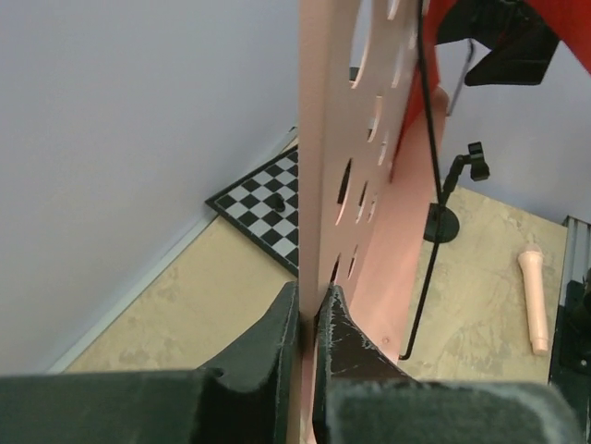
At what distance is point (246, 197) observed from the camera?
34.96 inches

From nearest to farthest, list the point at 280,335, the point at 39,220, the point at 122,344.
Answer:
1. the point at 280,335
2. the point at 39,220
3. the point at 122,344

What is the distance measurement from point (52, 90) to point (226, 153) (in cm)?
39.5

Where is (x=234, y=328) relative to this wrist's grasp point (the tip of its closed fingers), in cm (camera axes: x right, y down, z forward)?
(-11.1, 16.0, 55.2)

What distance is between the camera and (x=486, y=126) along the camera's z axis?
0.851 m

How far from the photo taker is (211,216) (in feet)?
2.872

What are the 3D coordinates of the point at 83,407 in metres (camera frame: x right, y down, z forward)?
(-0.017, 0.015, 0.033)

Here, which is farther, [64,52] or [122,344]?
[122,344]

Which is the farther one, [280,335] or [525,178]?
[525,178]

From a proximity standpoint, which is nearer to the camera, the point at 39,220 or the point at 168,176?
the point at 39,220

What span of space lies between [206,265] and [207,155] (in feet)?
0.722

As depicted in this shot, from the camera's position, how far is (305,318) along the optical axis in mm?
126

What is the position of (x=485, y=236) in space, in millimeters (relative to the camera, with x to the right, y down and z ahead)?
(424, 32, 849)

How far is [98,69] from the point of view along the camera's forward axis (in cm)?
55.3

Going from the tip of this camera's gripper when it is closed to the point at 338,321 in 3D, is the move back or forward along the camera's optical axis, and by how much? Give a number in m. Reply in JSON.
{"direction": "back", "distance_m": 0.045}

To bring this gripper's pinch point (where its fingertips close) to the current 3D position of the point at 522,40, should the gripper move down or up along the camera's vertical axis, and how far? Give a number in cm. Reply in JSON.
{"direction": "up", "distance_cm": 19.6}

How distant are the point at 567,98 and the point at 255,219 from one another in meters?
0.672

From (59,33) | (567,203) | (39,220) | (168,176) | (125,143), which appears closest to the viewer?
(59,33)

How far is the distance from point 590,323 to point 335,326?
0.778 meters

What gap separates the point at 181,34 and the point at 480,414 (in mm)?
720

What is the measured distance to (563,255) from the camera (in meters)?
0.813

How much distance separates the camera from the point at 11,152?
19.69 inches

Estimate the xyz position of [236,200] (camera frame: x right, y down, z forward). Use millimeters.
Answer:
(-125, -47, 882)

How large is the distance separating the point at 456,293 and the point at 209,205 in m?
0.544

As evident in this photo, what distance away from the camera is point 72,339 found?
68.7cm

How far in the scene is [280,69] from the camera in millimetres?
936

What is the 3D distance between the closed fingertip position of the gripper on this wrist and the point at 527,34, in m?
0.354
